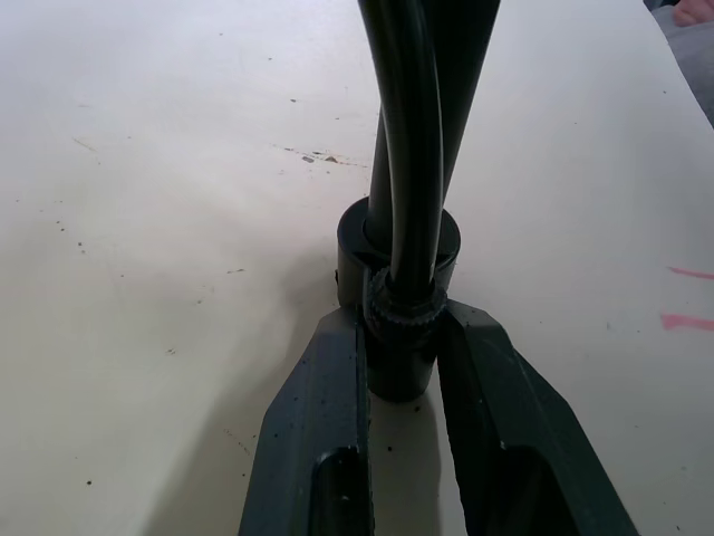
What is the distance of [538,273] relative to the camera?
125mm

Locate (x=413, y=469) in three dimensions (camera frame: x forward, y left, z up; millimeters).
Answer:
(89, -11, -41)

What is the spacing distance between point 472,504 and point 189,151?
131 mm

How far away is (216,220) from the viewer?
0.127 m

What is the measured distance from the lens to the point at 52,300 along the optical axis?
107 mm

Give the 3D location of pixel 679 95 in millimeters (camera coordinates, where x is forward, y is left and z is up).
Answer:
(199, -145, 79)

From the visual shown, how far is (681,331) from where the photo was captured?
0.384ft

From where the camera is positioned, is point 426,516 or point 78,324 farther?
point 78,324

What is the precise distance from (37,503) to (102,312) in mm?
42

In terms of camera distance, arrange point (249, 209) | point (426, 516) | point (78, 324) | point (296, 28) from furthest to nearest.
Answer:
point (296, 28) > point (249, 209) > point (78, 324) > point (426, 516)

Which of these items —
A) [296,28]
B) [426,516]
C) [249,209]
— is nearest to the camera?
[426,516]

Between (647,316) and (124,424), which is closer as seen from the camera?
(124,424)

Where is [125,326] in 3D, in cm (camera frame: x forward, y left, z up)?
(10.4, 5.6, -1.4)

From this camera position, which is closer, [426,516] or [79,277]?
[426,516]

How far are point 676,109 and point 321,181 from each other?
0.535ft

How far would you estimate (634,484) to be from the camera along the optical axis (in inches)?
3.56

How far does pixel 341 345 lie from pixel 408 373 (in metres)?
0.020

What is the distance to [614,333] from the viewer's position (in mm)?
115

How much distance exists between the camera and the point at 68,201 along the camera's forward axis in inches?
5.06

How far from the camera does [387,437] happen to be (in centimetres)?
9.3

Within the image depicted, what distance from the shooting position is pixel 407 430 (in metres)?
0.094

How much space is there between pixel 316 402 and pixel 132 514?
0.047 meters
